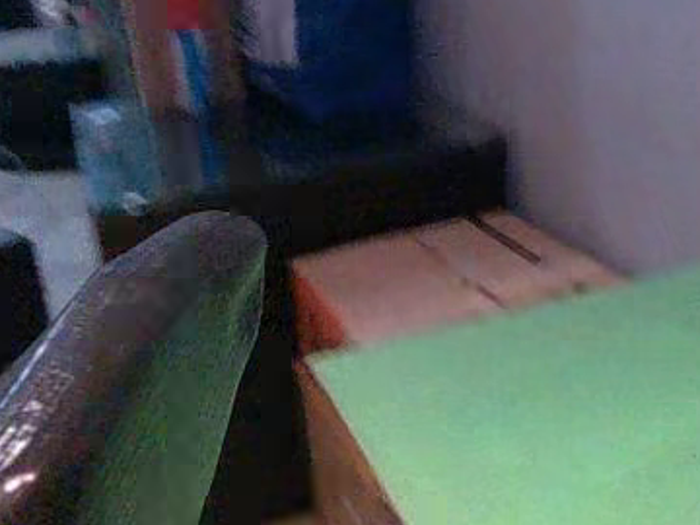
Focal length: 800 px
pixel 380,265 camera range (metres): 0.919
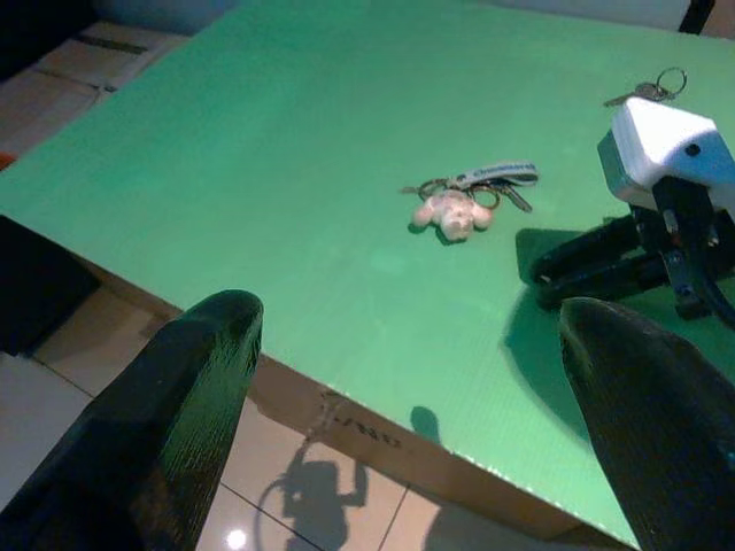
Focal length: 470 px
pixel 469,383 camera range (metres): 0.262
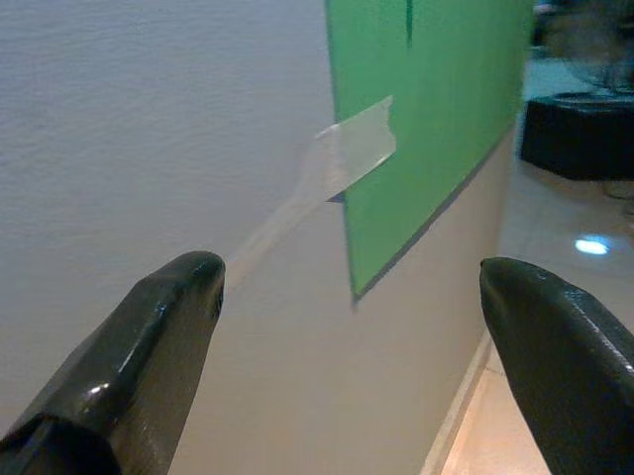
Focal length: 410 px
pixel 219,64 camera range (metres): 0.190
